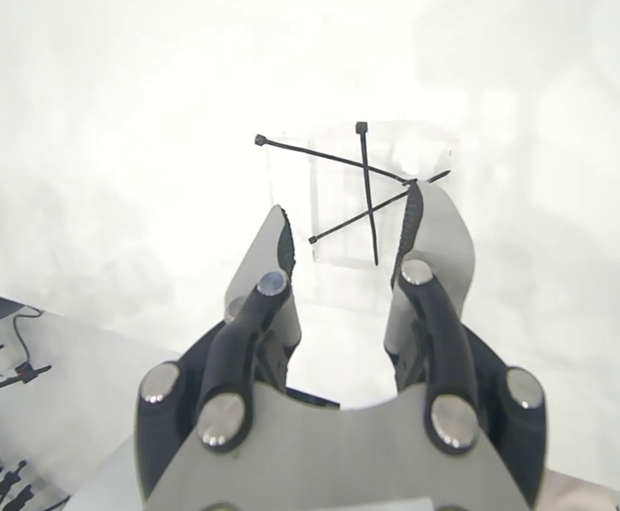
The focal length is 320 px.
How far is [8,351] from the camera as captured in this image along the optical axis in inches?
96.76

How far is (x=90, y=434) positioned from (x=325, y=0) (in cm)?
320.3

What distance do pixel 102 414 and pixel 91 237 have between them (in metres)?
2.541

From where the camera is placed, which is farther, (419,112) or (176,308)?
(176,308)

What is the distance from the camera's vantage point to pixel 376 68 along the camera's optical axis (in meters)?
0.146

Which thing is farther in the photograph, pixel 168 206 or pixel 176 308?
pixel 176 308

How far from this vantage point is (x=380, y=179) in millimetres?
169

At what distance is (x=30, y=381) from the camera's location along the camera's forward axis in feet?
8.318

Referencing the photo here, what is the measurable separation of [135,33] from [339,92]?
15.6cm

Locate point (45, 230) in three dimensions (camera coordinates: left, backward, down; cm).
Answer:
(27.0, -34.7, -3.1)

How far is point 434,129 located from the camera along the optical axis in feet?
0.476

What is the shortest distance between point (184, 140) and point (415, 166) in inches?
6.62

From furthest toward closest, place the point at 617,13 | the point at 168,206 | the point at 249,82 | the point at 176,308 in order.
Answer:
1. the point at 176,308
2. the point at 168,206
3. the point at 249,82
4. the point at 617,13

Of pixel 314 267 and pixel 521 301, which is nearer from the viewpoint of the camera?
pixel 521 301

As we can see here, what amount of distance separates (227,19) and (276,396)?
205 mm

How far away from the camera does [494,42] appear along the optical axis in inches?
4.64

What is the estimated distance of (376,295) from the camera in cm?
20.4

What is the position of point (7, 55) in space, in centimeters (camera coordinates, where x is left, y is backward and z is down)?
(25.5, -26.5, -17.2)

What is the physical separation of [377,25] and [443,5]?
33 mm

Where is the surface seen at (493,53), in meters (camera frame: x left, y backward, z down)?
(-0.087, -0.120, -0.096)

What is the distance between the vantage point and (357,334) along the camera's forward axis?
0.224 m

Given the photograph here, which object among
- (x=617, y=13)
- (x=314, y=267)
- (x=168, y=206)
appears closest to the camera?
(x=617, y=13)

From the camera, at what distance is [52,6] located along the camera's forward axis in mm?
223
